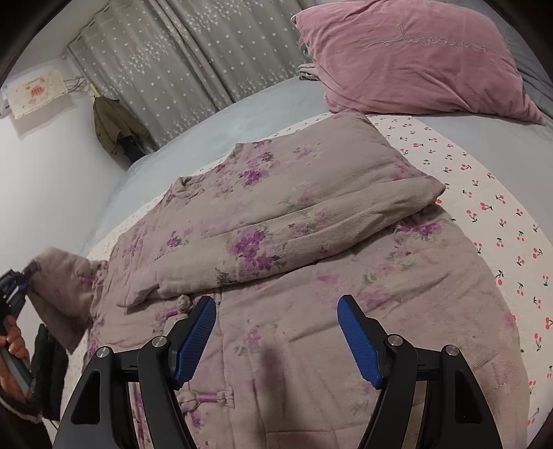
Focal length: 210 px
the surface at (113, 210) compared to the surface at (191, 154), nearer:
The surface at (191, 154)
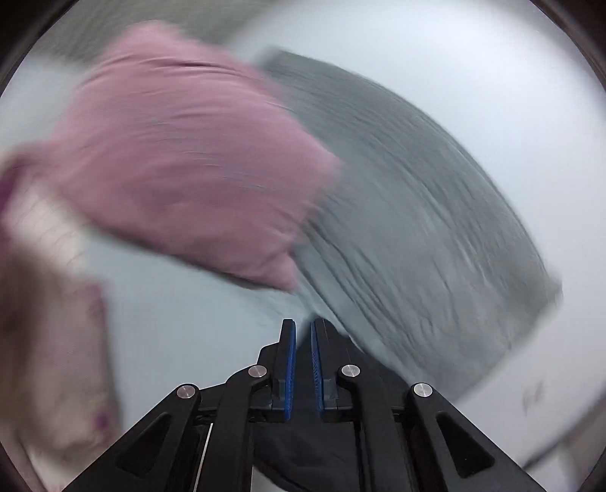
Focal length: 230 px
the surface at (344, 201) compared to the surface at (235, 385), nearer:
The surface at (235, 385)
